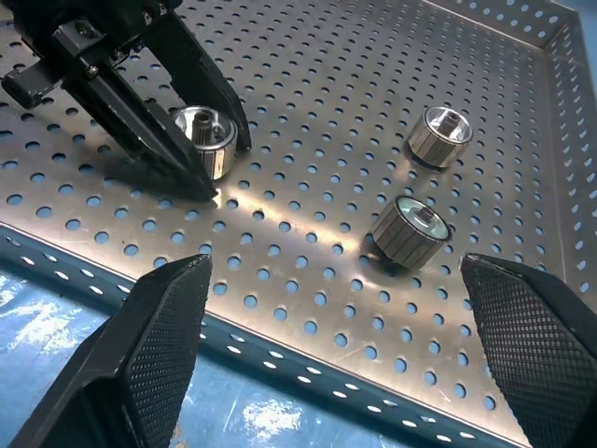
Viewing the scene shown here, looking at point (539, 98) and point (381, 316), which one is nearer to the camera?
point (381, 316)

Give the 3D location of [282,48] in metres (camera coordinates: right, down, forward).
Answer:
(-0.010, -0.155, 0.322)

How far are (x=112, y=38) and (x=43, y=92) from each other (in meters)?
0.040

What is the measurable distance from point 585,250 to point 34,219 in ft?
1.097

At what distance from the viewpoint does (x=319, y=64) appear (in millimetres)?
318

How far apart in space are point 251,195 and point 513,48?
1.291 ft

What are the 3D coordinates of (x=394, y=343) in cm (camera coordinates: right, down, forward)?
(5.2, 6.2, 19.1)

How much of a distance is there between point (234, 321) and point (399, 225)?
0.099 meters

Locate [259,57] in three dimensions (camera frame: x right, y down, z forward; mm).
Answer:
(-28, -139, 304)

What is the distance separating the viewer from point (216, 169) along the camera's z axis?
0.708ft

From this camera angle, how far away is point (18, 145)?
0.204 meters

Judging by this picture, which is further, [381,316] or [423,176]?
[423,176]

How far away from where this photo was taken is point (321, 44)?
0.336 meters

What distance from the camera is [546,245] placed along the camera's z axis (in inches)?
10.34

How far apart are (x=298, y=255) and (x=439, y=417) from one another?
0.351 ft

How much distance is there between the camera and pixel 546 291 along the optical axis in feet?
0.242

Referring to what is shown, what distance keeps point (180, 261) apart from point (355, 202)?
163 millimetres

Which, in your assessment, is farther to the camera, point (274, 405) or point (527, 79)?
point (527, 79)

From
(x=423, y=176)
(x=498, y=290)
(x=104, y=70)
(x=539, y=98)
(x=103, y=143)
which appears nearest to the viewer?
(x=498, y=290)

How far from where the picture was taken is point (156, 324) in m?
0.068

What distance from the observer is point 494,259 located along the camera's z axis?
0.092 metres

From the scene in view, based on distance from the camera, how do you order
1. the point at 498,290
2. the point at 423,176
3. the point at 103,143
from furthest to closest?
the point at 423,176 → the point at 103,143 → the point at 498,290

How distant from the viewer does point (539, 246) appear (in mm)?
262
